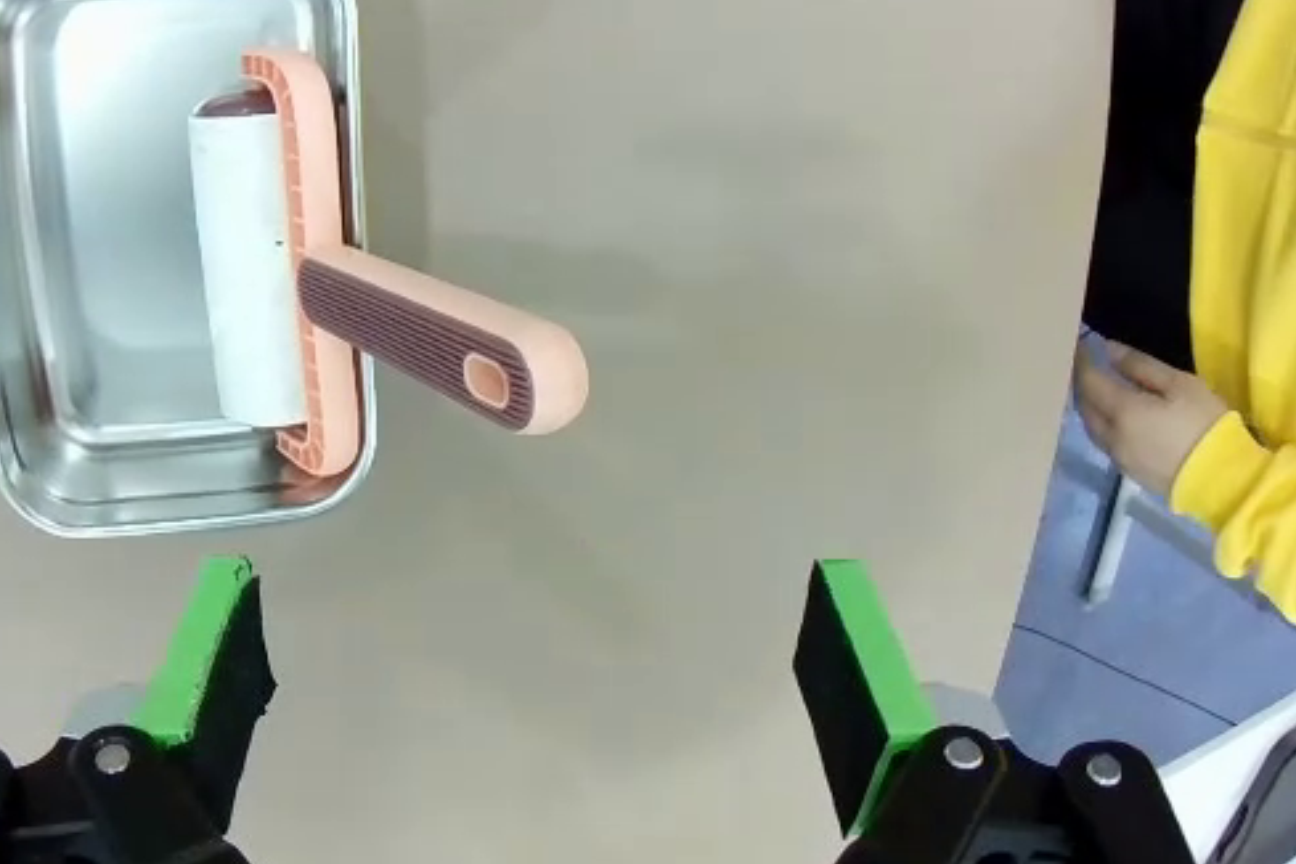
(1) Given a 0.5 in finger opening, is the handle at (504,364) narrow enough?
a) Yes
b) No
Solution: b
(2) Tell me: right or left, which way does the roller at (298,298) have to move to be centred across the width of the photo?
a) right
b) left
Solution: a
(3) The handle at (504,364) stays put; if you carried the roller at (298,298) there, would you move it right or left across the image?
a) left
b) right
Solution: b
